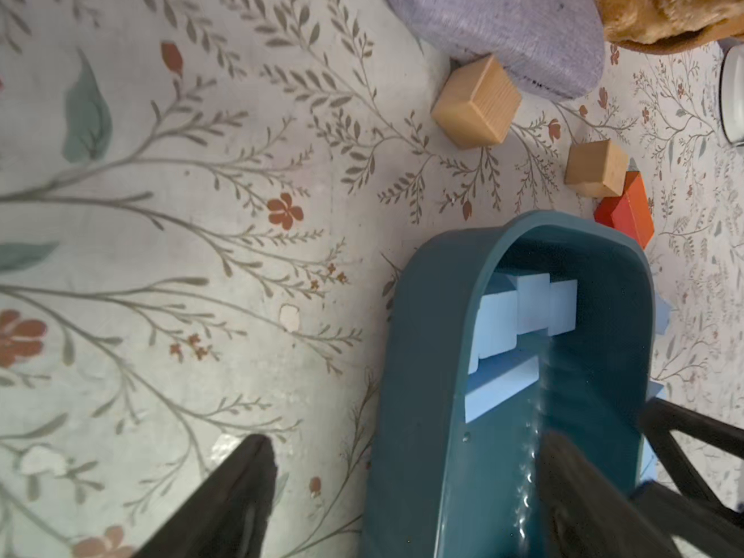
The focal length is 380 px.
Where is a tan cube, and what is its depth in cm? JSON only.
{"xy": [479, 99], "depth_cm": 18.3}
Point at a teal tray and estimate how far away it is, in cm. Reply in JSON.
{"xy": [475, 486], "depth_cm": 22.2}
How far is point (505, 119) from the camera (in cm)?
19.3
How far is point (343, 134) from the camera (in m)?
0.171
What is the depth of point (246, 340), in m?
0.152
